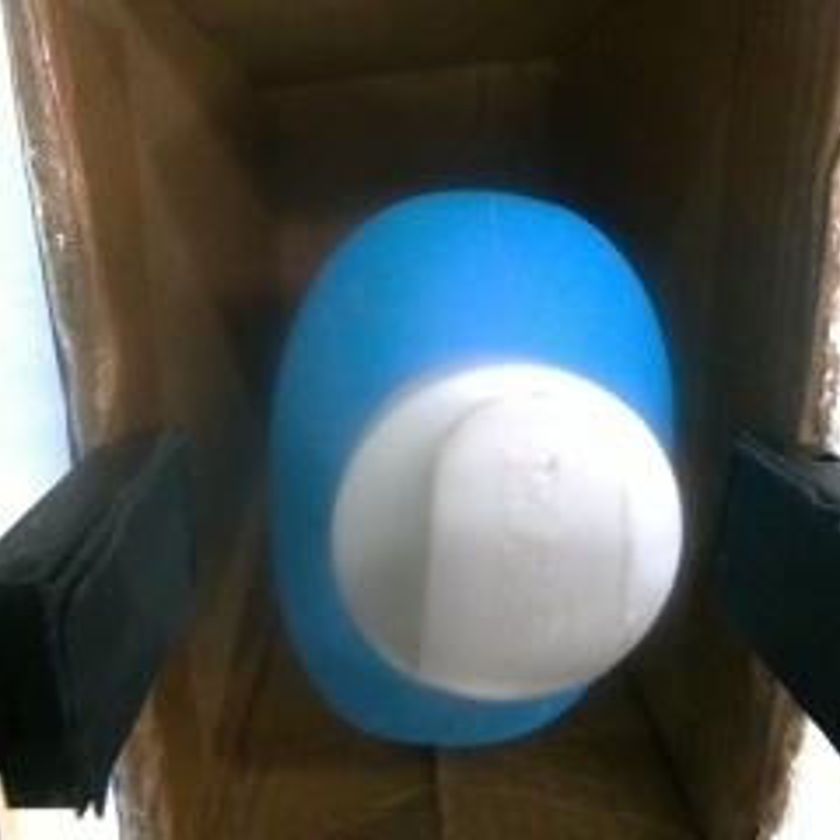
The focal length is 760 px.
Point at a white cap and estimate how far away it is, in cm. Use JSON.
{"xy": [509, 509], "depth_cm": 7.0}
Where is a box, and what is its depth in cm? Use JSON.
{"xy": [239, 120], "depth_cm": 19.3}
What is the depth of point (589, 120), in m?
0.196
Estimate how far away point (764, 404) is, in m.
0.095
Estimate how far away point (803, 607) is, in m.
0.077
